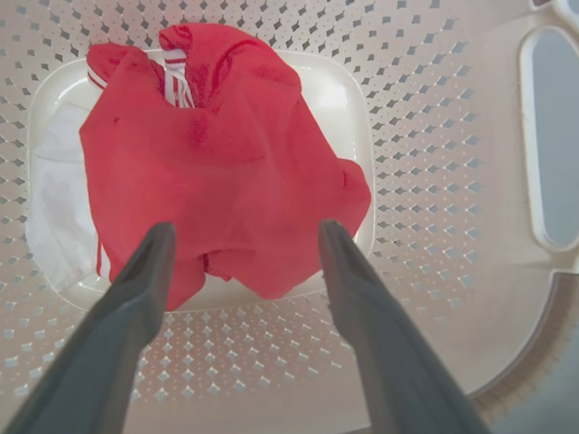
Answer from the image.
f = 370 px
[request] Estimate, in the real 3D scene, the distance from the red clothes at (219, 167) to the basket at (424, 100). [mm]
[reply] approx. 144 mm
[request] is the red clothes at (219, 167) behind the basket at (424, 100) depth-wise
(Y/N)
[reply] N
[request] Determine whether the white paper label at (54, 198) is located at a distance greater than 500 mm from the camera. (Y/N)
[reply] N
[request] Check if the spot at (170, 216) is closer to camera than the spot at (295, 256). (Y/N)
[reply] Y
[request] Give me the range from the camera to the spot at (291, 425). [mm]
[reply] approx. 161 mm
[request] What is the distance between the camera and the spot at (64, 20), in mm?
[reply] approx. 210 mm
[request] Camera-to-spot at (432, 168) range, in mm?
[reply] approx. 249 mm
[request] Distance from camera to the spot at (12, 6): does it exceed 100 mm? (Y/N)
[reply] Y
